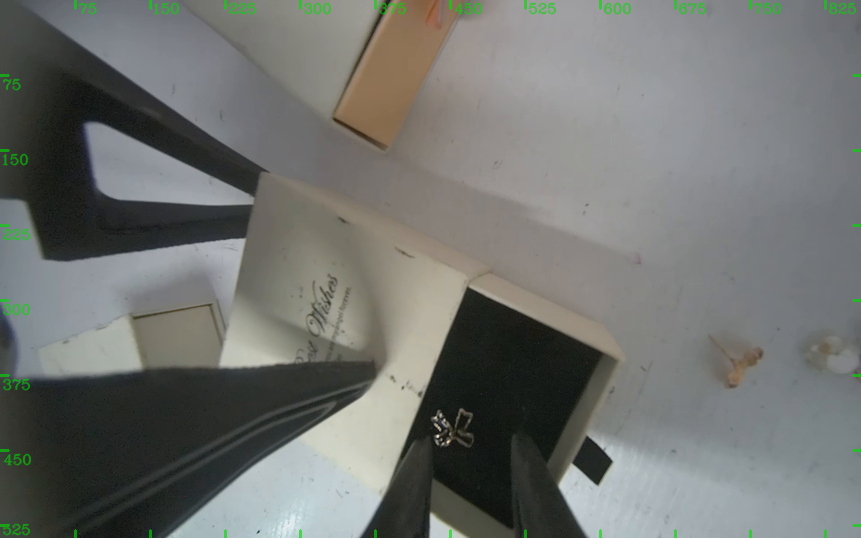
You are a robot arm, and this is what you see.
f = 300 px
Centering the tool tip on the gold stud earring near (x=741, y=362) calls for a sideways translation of 9.4 cm right.
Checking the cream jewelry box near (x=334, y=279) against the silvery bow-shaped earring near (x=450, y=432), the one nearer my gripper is the silvery bow-shaped earring.
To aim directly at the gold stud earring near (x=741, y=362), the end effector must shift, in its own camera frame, up.
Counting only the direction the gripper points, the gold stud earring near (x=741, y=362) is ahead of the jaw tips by 1.6 cm.
